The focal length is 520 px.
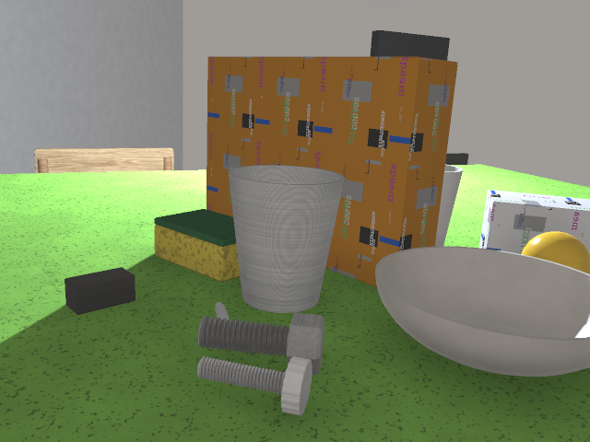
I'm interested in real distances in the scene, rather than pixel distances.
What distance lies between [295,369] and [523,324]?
0.682ft

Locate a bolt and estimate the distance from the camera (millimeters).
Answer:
(265, 379), 277 millimeters

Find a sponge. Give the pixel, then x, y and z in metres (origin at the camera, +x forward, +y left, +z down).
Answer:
[199, 243], at (0.460, 0.084, 0.020)

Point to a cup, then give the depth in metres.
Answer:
[283, 233], 0.374 metres

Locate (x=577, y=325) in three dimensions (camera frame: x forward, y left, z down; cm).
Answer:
(36.7, -19.8, 7.3)

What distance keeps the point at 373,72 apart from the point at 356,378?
24.8cm

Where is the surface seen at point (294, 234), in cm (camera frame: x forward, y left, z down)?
(37.5, 0.0, 1.0)

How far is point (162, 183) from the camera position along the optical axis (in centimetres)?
86.1

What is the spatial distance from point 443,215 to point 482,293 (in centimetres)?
12.8

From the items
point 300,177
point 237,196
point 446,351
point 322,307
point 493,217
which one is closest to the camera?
point 446,351

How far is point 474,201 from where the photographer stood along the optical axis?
85.7 cm

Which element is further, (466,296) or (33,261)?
(33,261)

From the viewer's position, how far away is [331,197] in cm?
38.0

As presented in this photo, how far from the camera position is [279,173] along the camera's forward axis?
444 millimetres

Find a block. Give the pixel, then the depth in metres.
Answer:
[100, 290], 0.383 metres

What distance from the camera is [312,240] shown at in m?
0.383

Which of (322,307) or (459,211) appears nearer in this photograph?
(322,307)

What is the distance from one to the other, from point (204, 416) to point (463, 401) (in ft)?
0.475

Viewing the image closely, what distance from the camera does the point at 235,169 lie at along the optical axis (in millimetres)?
412

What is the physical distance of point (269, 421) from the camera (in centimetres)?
27.0

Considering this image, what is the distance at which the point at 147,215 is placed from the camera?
66.0cm
